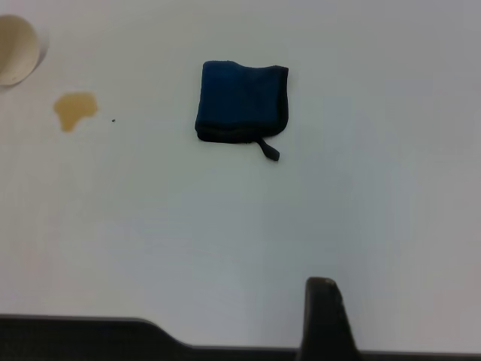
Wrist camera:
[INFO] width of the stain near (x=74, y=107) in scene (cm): 5.2
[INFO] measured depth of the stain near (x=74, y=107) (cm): 58.4
